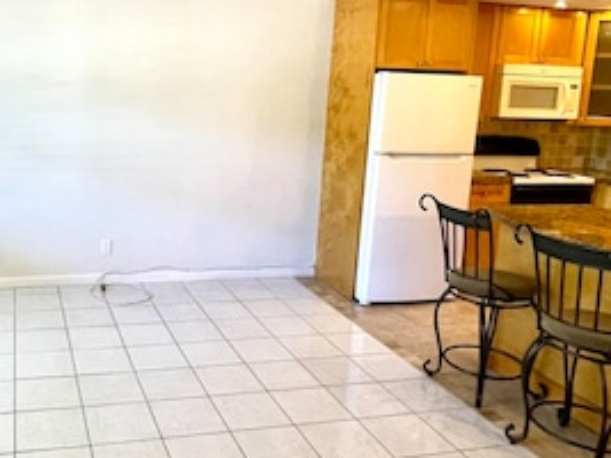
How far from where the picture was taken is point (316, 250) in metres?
6.03

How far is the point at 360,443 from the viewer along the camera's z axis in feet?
10.5

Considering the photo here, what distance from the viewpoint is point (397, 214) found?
531cm

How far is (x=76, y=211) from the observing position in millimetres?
5171

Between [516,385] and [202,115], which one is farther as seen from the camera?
[202,115]

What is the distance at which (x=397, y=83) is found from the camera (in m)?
5.14

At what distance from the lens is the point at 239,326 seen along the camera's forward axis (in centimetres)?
465

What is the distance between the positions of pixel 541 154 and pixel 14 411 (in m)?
4.91

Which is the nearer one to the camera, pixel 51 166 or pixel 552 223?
pixel 552 223

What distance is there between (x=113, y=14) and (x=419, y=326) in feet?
9.84

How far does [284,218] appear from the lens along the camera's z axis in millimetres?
5878

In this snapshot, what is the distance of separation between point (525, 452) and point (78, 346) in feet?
7.77

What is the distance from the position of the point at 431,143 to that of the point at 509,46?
1.19 metres

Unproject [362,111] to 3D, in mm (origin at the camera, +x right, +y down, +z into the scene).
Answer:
(370, -825, 5358)

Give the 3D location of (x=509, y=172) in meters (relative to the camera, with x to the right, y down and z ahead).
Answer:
(1.55, -0.43, 6.16)

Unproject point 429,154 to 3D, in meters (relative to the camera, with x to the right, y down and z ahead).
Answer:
(0.82, -0.51, 5.32)

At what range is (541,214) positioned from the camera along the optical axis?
4.00m

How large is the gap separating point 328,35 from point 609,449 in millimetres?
3616

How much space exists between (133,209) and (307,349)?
6.10 ft

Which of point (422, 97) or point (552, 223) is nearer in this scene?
point (552, 223)

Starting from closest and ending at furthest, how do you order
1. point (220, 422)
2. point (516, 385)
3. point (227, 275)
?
point (220, 422) < point (516, 385) < point (227, 275)

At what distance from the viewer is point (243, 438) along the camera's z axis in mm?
3119

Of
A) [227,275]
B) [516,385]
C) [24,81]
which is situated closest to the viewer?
[516,385]
